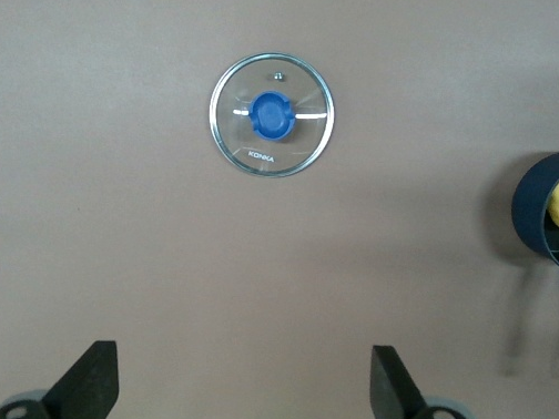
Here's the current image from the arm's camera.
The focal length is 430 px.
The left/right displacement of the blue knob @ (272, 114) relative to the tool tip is 10 millimetres right.
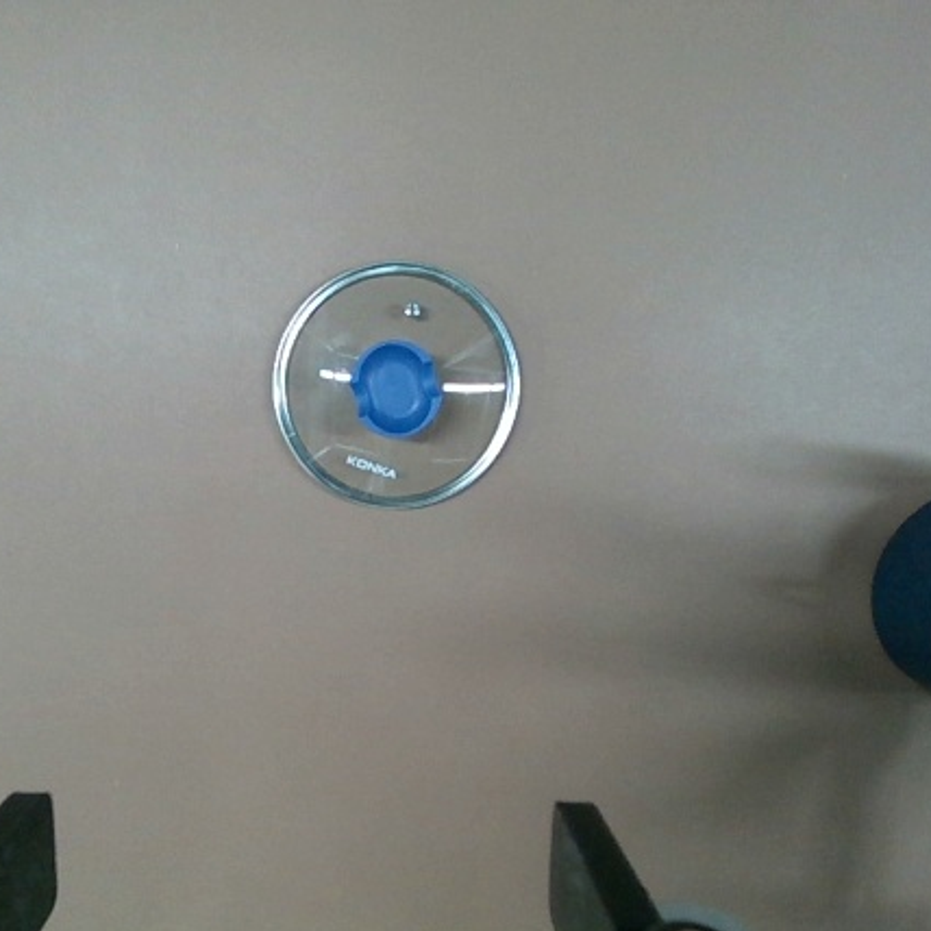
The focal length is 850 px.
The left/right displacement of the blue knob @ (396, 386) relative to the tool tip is 35 millimetres right.
